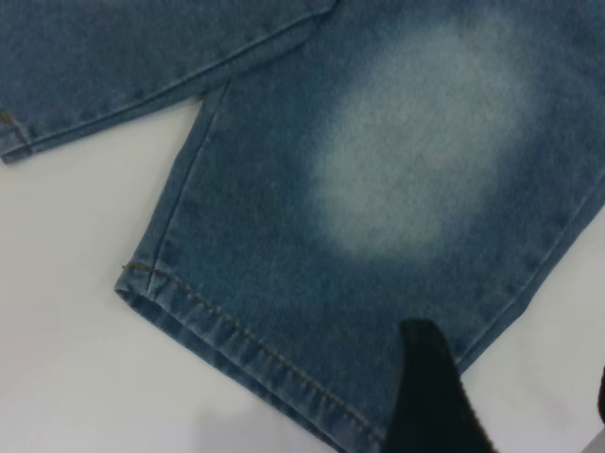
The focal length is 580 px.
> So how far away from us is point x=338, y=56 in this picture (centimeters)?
Approximately 34.1 cm.
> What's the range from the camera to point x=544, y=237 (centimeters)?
Approximately 33.6 cm.
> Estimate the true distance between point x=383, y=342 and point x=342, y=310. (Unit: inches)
Approximately 1.1 in.
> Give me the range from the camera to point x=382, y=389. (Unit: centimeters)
Approximately 32.2 cm.
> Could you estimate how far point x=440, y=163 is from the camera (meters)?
Approximately 0.338 m.
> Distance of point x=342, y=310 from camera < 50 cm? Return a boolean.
True
